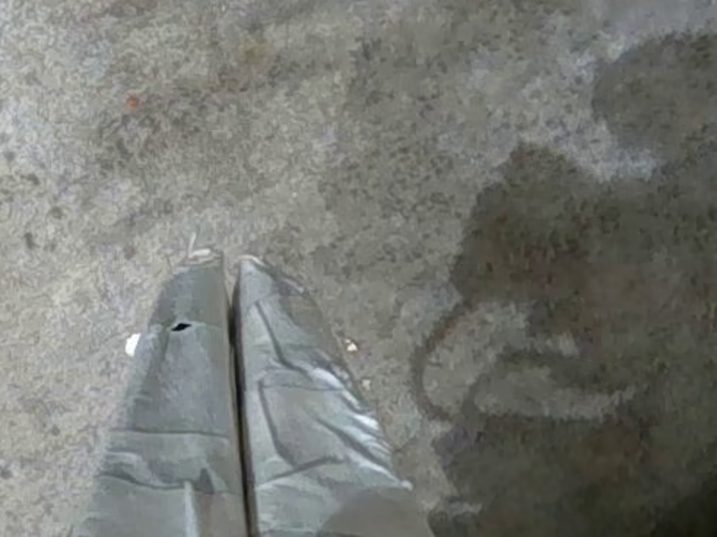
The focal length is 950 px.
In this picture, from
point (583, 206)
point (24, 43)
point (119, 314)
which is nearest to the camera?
point (24, 43)

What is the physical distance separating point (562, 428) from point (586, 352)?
43mm

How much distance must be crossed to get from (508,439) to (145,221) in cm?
23.0

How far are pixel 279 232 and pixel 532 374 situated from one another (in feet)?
0.512

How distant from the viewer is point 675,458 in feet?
1.834

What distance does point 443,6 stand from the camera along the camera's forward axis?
1.612 ft

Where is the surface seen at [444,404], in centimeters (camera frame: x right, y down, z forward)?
(4.3, 7.4, 53.0)

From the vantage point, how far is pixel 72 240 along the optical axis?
1.562ft

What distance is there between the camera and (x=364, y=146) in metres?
0.496

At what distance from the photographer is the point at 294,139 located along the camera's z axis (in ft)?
1.604

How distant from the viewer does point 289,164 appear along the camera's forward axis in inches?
19.31

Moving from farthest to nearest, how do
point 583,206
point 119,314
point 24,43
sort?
point 583,206 → point 119,314 → point 24,43

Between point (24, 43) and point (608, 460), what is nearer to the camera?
point (24, 43)

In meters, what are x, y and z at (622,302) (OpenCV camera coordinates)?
(0.132, 0.019, 0.536)

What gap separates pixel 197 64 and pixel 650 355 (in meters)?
0.282

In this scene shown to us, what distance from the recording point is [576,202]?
0.521m

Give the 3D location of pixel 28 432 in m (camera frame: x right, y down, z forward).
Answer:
(-0.180, 0.089, 0.490)

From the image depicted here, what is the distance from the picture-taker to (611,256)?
1.739 feet

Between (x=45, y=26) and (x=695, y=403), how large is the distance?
39.4 centimetres

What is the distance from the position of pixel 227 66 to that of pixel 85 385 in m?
0.183

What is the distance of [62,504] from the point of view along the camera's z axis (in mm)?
502

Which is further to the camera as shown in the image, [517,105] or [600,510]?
[600,510]

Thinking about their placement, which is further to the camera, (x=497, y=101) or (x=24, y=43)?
(x=497, y=101)
